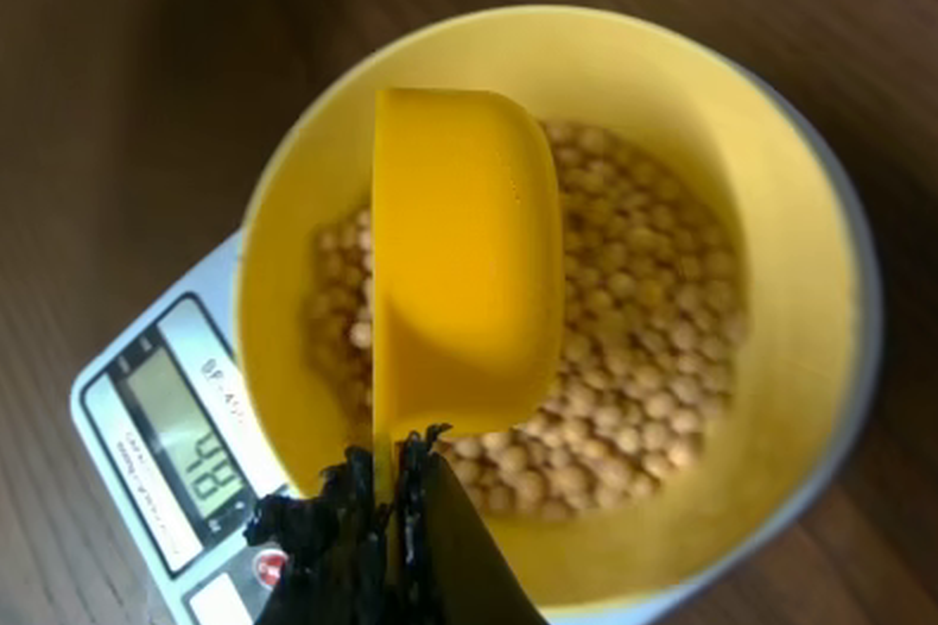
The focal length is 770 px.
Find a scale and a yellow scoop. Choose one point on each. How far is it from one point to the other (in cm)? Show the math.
Scale: pixel (162, 409), depth ~ 24.0 cm
Yellow scoop: pixel (466, 193), depth ~ 11.7 cm
Gap across the image ~ 9.8 cm
Depth gap = 24.0 - 11.7 = 12.3 cm
Straight-line distance = sqrt(gap across the image**2 + depth gap**2) = sqrt(9.8**2 + 12.3**2) = 15.7 cm
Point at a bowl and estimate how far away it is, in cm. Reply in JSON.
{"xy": [599, 70], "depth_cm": 17.0}
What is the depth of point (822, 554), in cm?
19.6
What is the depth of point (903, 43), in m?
0.220
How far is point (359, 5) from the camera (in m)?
0.277
